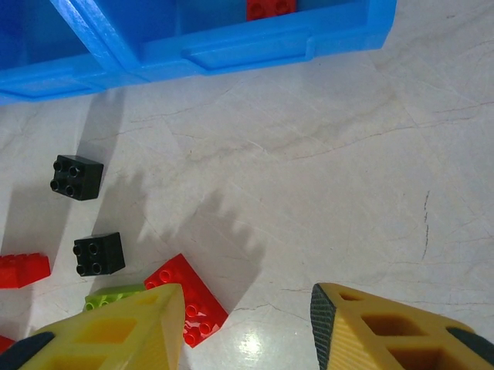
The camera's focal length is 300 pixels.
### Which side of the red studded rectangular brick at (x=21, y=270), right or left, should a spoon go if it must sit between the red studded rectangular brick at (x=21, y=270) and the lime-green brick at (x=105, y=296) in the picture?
right

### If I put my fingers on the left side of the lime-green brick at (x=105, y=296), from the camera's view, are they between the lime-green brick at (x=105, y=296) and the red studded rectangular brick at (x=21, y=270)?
yes

